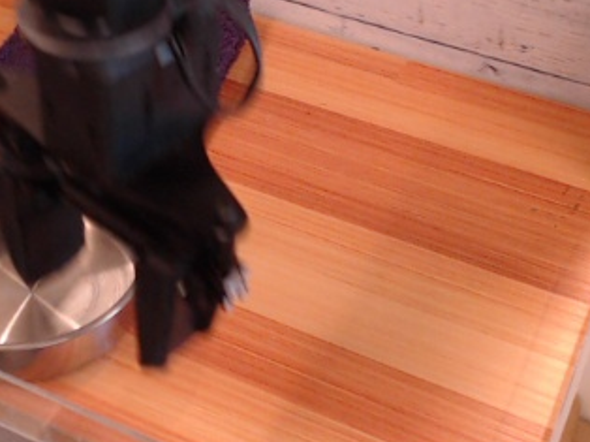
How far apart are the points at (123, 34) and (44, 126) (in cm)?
5.0
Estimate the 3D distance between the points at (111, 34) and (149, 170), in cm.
4.6
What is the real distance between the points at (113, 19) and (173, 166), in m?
0.051
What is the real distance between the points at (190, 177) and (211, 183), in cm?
0.6
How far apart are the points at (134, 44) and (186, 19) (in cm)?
2.6
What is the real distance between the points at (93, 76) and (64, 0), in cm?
2.0
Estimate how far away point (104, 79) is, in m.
0.290
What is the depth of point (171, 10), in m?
0.297
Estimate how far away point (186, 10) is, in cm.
30.2
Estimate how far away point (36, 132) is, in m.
0.327
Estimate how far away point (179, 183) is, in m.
0.308
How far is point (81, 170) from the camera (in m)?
0.314
